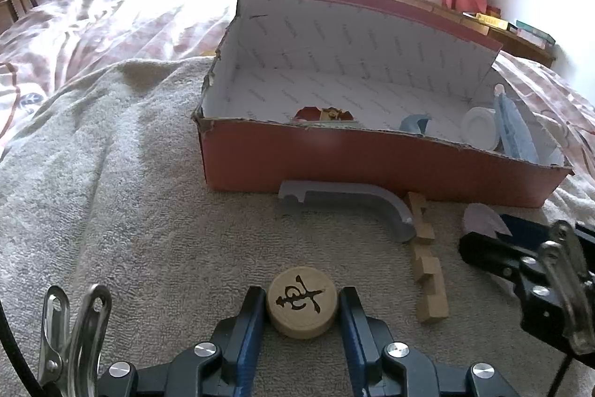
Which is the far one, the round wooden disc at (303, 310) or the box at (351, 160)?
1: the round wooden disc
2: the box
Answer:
2
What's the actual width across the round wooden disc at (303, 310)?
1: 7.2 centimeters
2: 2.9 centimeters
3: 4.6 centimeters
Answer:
2
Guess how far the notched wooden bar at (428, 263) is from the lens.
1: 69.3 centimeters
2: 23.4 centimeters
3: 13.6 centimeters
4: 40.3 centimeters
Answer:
3
